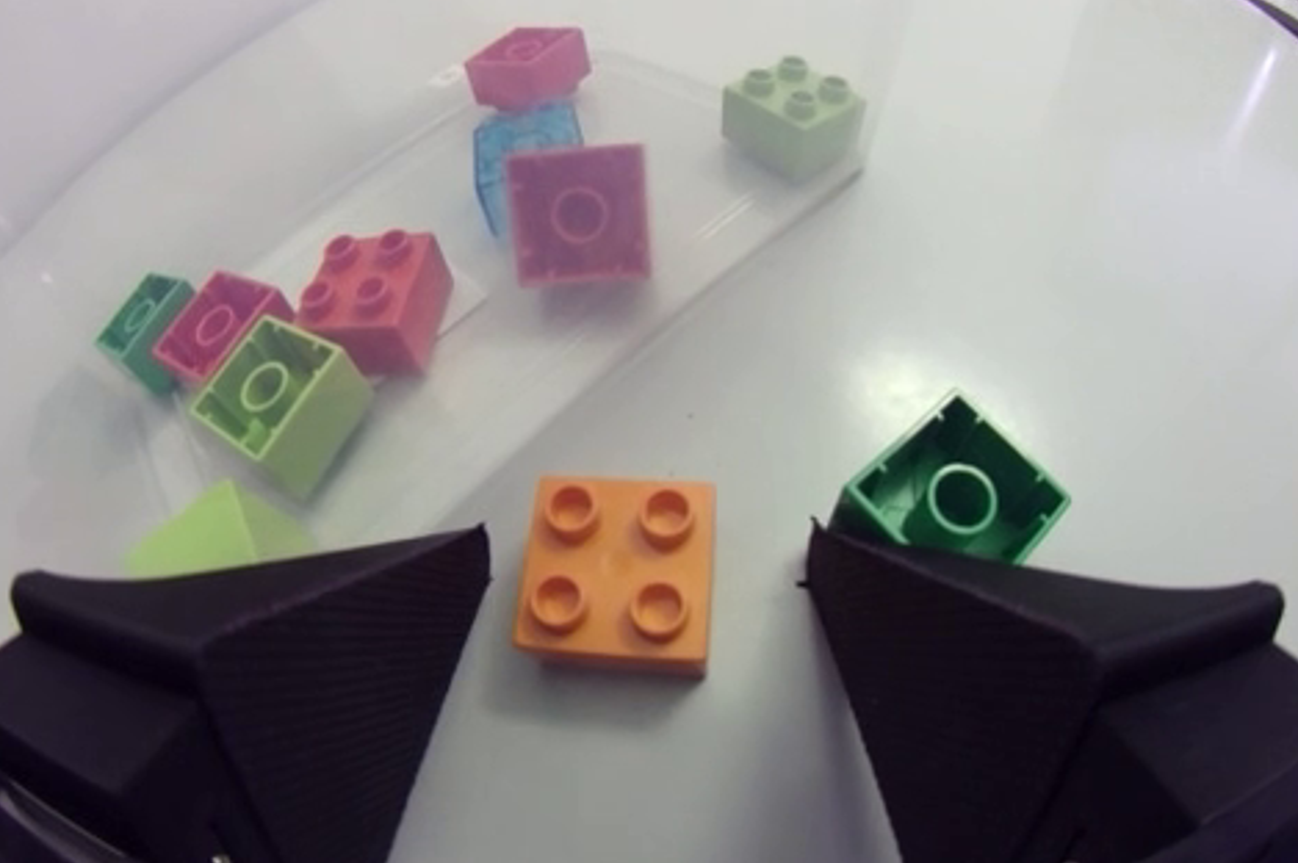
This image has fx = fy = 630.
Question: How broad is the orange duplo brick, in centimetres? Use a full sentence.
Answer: A gripper closing on the orange duplo brick needs an opening of about 3.1 cm.

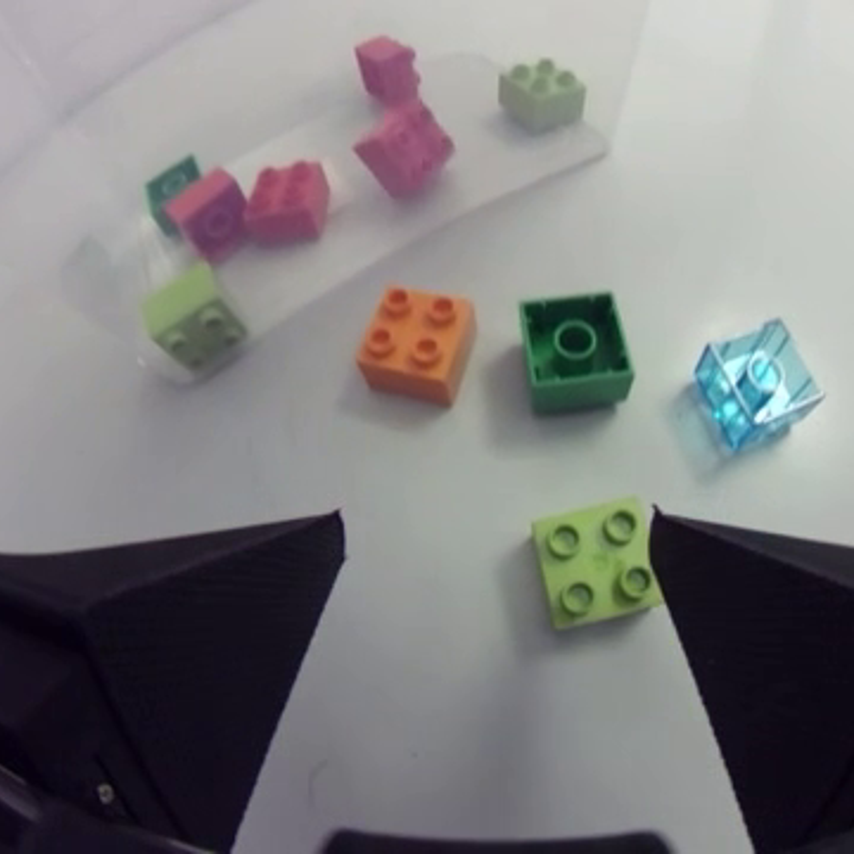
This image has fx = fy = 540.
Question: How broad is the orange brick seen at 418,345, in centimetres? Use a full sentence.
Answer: A gripper closing on the orange brick seen at 418,345 needs an opening of about 3.4 cm.

